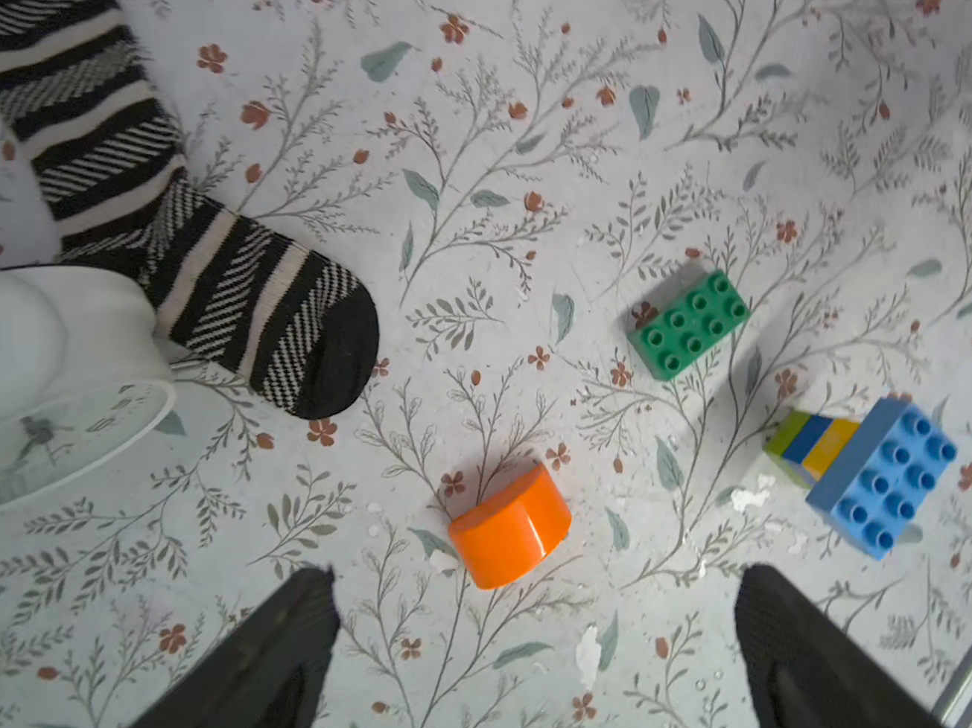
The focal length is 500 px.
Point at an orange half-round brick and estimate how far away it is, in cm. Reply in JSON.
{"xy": [511, 530], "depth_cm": 25.8}
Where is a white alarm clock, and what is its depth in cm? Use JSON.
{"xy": [19, 372], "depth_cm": 16.7}
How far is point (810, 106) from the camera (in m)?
0.318
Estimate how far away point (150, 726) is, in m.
0.059
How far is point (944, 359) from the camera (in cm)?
31.6
